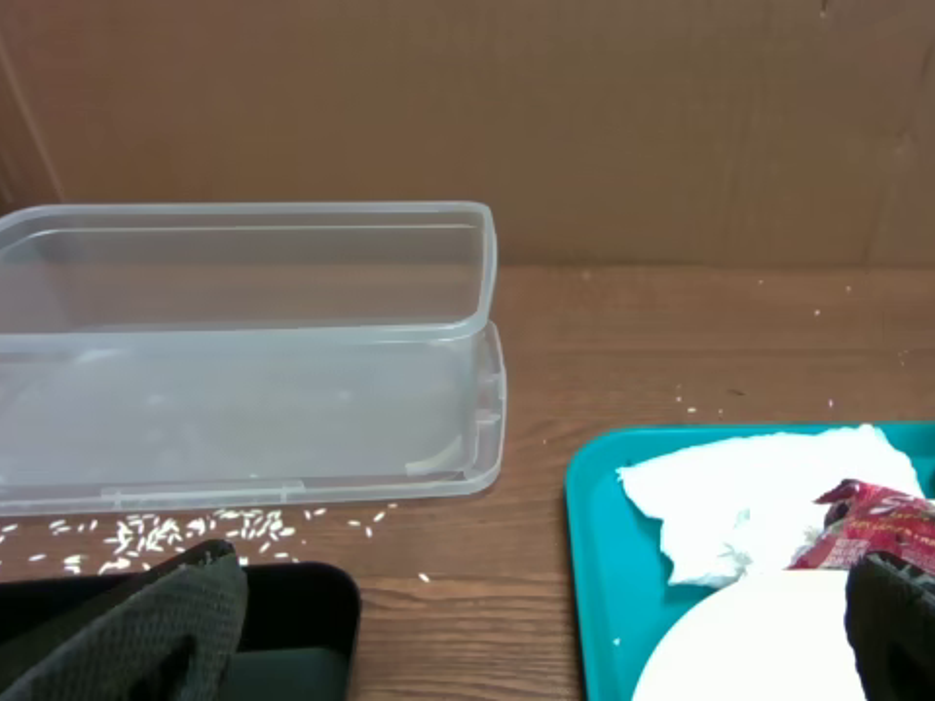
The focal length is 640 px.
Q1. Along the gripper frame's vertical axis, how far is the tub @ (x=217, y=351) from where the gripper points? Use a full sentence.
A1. For the arm to point straight at the tub @ (x=217, y=351), its up/down shift in the end effector's frame is 51 mm down.

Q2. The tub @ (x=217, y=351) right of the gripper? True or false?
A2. false

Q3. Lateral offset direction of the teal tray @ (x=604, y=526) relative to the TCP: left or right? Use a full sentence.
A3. The teal tray @ (x=604, y=526) is positioned to the gripper's right.

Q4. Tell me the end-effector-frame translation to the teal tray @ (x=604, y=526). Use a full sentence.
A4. Measured from the fingertips in the end effector's frame, the teal tray @ (x=604, y=526) lies 28 mm to the right, 148 mm down and 179 mm forward.

